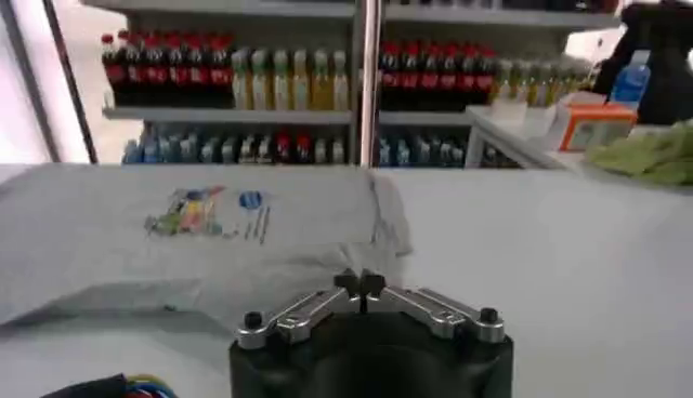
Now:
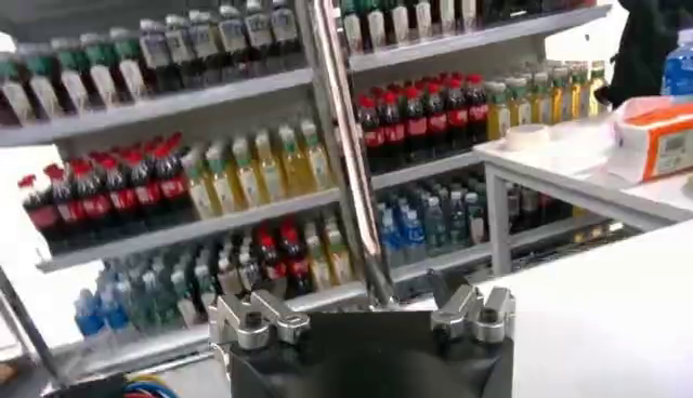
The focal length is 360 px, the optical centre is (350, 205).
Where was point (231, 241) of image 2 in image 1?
[253, 137]
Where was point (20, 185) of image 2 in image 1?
[103, 40]
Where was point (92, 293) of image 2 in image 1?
[137, 145]
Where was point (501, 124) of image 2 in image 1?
[500, 98]
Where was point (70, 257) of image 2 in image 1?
[129, 111]
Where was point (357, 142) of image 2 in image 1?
[376, 78]
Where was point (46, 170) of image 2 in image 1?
[121, 34]
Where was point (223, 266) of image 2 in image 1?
[244, 152]
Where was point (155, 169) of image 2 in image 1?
[209, 57]
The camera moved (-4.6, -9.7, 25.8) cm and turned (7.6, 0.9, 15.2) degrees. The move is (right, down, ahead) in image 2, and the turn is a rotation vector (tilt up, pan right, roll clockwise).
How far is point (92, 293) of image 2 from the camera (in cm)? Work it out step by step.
Same point in image 1: (137, 145)
Lens distortion: small
With the camera's turn undone = (137, 145) rotated by (-7.6, -0.9, -15.2) degrees = (128, 251)
Disparity in y = 251 - 293 = -42 px
Pixels from centre = 251 - 205 = 46 px
Depth = (focal length * move down - pixels from centre * move ahead) / disparity = (360 * (-9.7) - 46 * 25.8) / (-42) = (-3492 - 1186.8) / (-42) = -4678.8 / (-42) = 111.4 cm
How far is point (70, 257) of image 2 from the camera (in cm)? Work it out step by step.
Same point in image 1: (129, 111)
Lens distortion: small
With the camera's turn undone = (129, 111) rotated by (-7.6, -0.9, -15.2) degrees = (114, 220)
Disparity in x = 114 - 70 = 44 px
Pixels from centre = 114 - 350 = -236 px
Depth = (focal length * move right - pixels from centre * move ahead) / disparity = (360 * (-4.6) - (-236) * 25.8) / 44 = (-1656 - (-6088.8)) / 44 = 4432.8 / 44 = 100.7 cm
